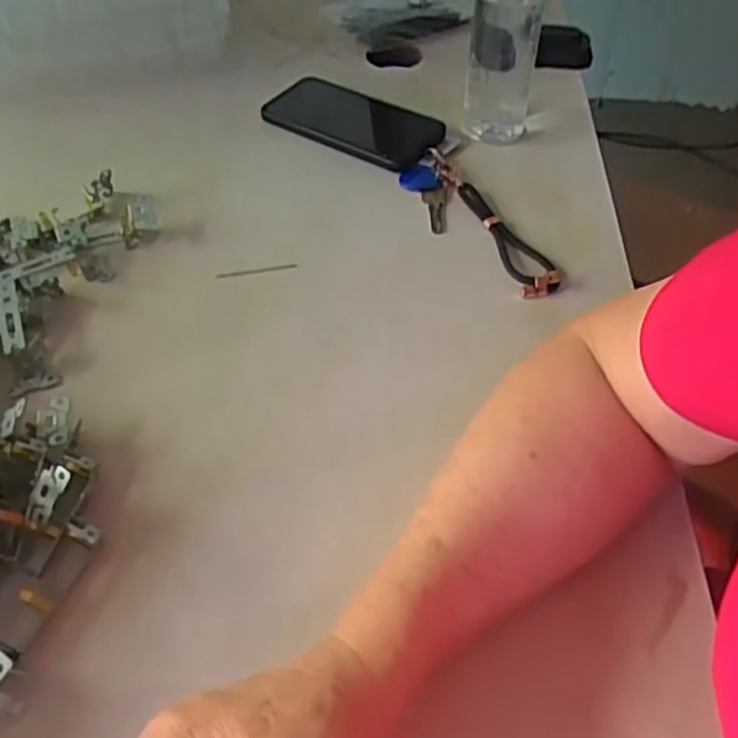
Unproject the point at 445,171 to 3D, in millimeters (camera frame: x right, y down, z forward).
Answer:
(66, -170, 620)

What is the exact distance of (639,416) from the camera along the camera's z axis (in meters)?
0.37

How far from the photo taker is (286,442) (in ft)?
1.49

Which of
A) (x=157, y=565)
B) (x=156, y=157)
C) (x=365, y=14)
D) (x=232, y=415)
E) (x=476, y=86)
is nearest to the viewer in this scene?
(x=157, y=565)

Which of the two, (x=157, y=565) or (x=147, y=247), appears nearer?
(x=157, y=565)

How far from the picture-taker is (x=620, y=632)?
36.6 centimetres

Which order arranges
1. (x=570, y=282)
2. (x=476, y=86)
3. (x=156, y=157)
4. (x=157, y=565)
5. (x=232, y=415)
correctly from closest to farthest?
(x=157, y=565) → (x=232, y=415) → (x=570, y=282) → (x=476, y=86) → (x=156, y=157)

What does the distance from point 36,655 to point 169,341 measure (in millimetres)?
215

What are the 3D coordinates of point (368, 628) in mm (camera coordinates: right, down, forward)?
(0, 111, 307)

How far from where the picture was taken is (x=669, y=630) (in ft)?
1.21

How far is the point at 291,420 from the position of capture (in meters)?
0.47

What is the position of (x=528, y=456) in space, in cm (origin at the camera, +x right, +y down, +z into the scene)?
(7.8, 4.3, 35.3)

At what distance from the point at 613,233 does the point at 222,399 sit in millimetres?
339

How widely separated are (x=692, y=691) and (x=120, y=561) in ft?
1.00

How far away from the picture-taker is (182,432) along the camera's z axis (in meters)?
0.46

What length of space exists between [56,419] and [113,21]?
1.377 ft

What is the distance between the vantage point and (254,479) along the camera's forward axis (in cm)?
43.3

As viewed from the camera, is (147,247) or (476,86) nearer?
(147,247)

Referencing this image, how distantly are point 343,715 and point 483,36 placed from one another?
0.69m

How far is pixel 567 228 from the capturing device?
23.04 inches

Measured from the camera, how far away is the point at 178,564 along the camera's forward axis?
40.0cm

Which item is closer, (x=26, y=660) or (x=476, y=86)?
(x=26, y=660)

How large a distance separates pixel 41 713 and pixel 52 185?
567 mm
